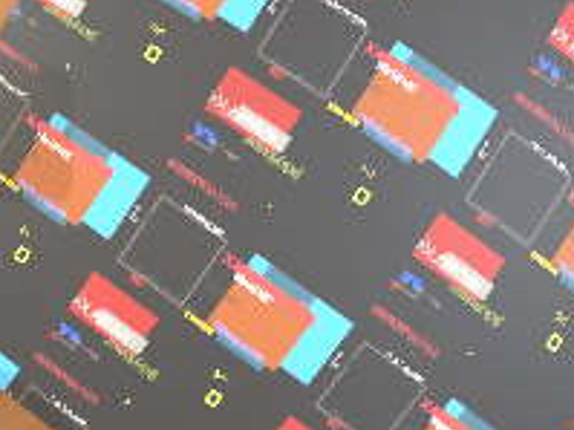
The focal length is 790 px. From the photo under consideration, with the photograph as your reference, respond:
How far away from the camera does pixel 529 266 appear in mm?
162

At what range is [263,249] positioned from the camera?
0.164m

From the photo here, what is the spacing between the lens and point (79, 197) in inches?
6.48

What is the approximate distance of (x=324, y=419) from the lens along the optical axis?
16.6 cm

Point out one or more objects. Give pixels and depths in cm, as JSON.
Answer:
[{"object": "book", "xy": [405, 113], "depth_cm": 16.1}]
